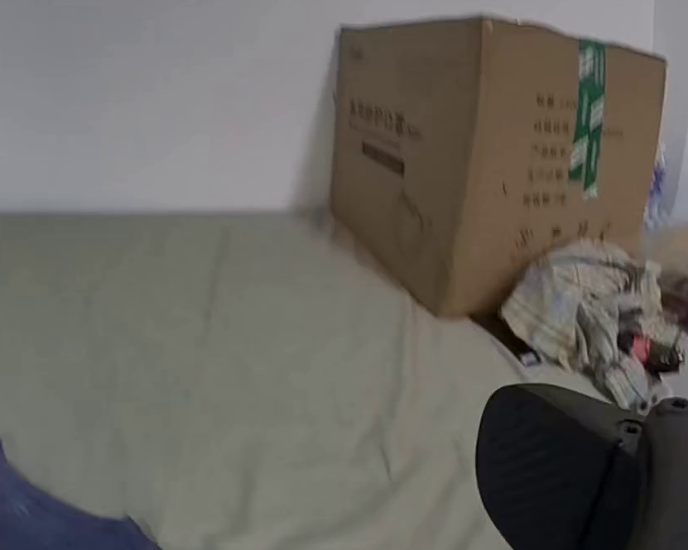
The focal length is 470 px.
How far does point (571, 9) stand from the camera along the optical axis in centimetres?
148.6

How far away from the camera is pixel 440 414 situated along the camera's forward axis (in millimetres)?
620

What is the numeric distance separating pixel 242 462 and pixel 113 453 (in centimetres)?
14.4

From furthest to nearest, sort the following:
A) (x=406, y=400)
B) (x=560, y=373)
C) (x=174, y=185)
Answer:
(x=174, y=185)
(x=560, y=373)
(x=406, y=400)

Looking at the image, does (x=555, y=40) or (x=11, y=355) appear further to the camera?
(x=555, y=40)

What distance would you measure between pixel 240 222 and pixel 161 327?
539 mm

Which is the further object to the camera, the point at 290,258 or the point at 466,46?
the point at 290,258

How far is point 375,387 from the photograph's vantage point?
662 millimetres

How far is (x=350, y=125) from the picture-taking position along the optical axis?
1037 millimetres

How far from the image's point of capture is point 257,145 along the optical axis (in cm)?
121.6

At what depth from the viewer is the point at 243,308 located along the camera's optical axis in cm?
80.7

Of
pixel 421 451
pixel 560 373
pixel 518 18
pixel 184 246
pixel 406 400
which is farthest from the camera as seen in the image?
pixel 518 18

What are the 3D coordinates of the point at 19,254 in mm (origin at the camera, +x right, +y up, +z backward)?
(-676, 14, -833)

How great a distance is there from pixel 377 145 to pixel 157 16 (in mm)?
632

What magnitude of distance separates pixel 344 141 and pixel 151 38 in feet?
1.787

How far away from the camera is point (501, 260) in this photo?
0.868m

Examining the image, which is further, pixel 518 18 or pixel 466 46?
pixel 518 18

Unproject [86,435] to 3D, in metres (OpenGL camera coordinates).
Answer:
(-0.282, -0.202, -0.479)

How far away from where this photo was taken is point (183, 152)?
1.139m

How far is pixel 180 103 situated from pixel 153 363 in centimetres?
73.8

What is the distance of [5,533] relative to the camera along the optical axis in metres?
0.331

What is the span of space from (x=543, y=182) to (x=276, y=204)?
745 mm

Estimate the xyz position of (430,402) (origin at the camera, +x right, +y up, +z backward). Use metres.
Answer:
(0.122, -0.177, -0.643)
